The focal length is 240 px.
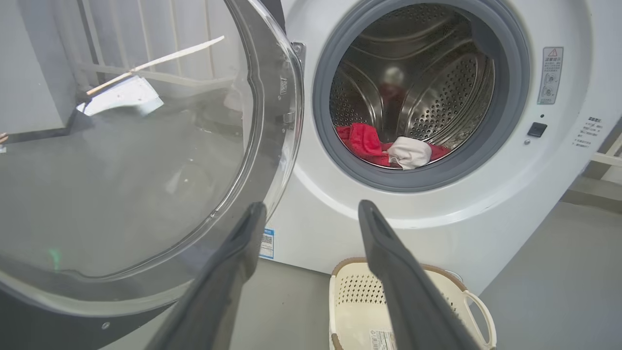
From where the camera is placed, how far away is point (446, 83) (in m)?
0.615

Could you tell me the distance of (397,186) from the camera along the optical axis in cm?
46.1

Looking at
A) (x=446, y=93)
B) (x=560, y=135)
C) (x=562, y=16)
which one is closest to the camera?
(x=562, y=16)

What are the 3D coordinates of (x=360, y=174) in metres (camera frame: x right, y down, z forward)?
(0.098, 0.010, 0.467)

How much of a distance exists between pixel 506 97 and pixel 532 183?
0.154 metres

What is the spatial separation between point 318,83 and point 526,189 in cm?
39.3

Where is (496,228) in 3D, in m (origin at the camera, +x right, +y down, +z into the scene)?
(0.350, 0.111, 0.437)

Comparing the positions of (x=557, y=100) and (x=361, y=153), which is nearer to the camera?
(x=557, y=100)

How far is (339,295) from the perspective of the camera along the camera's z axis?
0.533 m

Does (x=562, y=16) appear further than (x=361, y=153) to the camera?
No

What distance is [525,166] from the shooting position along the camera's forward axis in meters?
0.385

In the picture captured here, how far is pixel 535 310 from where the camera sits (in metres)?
0.588

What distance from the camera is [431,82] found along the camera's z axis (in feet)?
2.069

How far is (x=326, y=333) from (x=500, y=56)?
59.0 cm

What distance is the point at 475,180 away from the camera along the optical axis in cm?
41.8

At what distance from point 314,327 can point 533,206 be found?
0.483 metres

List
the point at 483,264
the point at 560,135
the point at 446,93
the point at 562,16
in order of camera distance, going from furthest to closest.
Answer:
the point at 446,93
the point at 483,264
the point at 560,135
the point at 562,16

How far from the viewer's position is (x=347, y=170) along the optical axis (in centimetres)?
46.5

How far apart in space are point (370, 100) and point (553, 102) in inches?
17.20

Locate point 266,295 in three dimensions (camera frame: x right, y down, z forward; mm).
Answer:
(-102, 294, 553)

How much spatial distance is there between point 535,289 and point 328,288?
0.604 m

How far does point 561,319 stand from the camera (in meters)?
0.571
